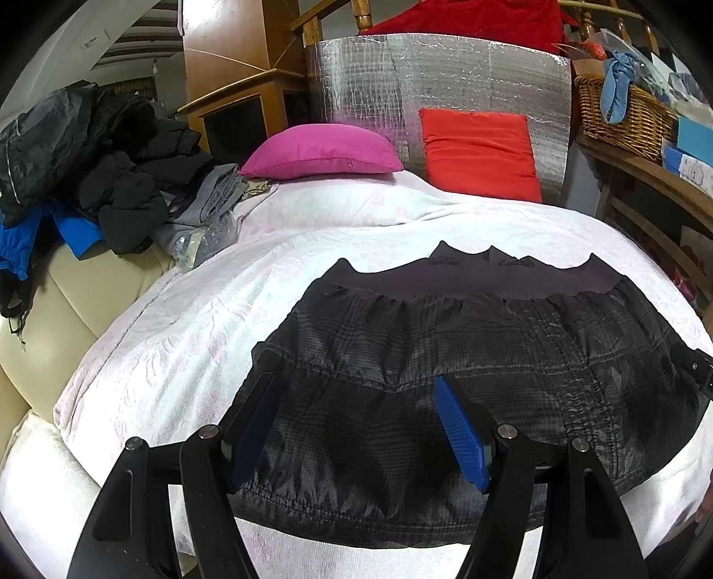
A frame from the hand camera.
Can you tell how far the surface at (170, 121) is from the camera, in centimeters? approximately 44.8cm
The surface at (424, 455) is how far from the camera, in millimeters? approximately 136mm
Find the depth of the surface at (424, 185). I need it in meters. approximately 0.634m
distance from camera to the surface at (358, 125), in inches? approximately 34.5in
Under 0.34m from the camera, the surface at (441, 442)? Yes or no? yes
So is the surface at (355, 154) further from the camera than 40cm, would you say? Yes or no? yes
